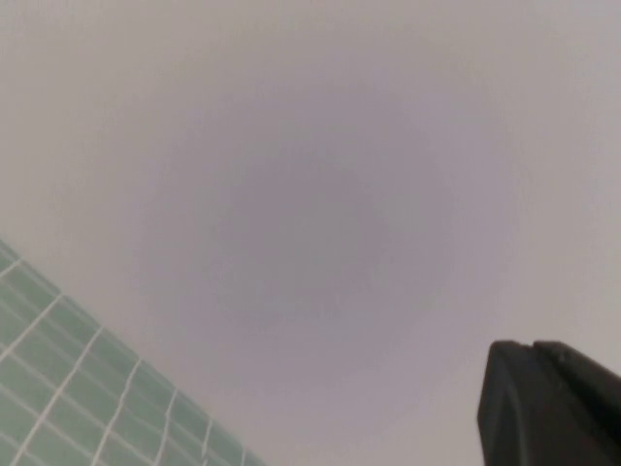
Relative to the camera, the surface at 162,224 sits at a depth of 44 centimetres.
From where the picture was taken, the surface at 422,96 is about 41 centimetres away.
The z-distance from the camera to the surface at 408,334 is 48 centimetres.
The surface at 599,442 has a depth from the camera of 8 centimetres.
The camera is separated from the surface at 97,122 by 41 centimetres.
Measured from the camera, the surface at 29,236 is 44 centimetres away.
